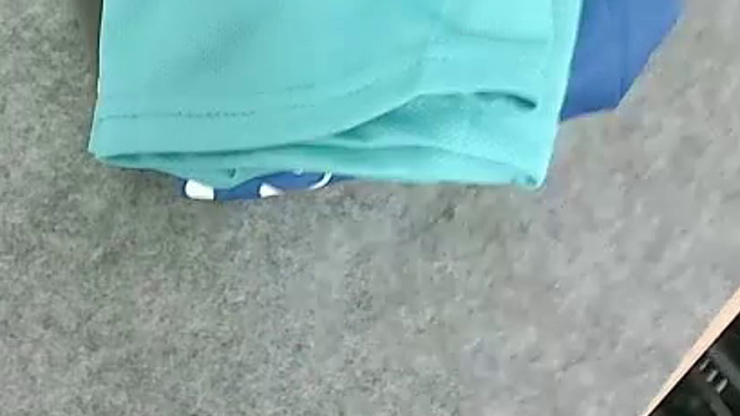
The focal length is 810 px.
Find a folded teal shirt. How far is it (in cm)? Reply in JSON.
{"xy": [346, 38], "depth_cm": 22.9}
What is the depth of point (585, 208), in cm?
30.1
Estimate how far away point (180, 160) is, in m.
0.240
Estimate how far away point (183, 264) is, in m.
0.282
